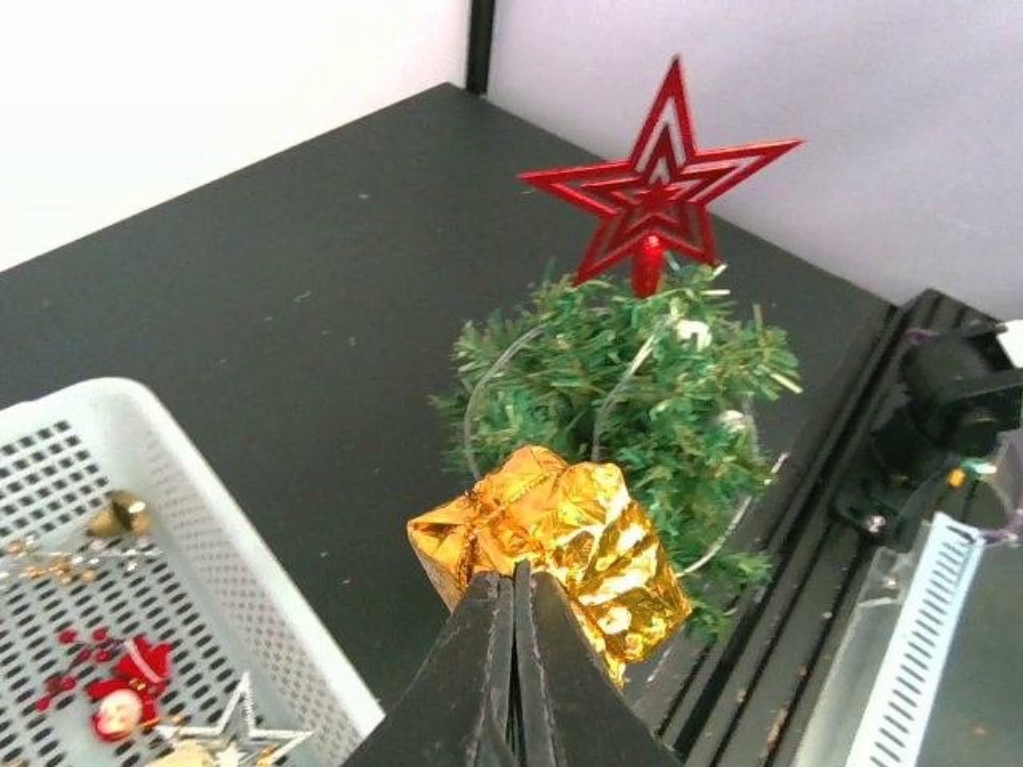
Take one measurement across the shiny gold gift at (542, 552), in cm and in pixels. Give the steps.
Real size ≈ 3.9 cm
Edge pixels: (491, 475), (622, 670)
Apparent size = sqrt((622 - 491)^2 + (670 - 475)^2) = 235 px
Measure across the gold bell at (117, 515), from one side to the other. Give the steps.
Real size ≈ 3.1 cm
Edge pixels: (115, 493), (119, 535)
Apparent size = sqrt((119 - 115)^2 + (535 - 493)^2) = 42 px
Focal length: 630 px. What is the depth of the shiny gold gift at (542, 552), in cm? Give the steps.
Depth = focal length * real size / apparent size = 630 * 3.9 / 235 = 10.5 cm
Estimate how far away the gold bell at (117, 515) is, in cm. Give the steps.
Depth = focal length * real size / apparent size = 630 * 3.1 / 42 = 46.5 cm
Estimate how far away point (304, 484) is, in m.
0.51
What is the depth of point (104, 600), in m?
0.43
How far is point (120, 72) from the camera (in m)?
0.60
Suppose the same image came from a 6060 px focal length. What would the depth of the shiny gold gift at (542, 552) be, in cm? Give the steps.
Depth = focal length * real size / apparent size = 6060 * 3.9 / 235 = 100.6 cm
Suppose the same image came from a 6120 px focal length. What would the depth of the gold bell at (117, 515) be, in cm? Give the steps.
Depth = focal length * real size / apparent size = 6120 * 3.1 / 42 = 451.7 cm
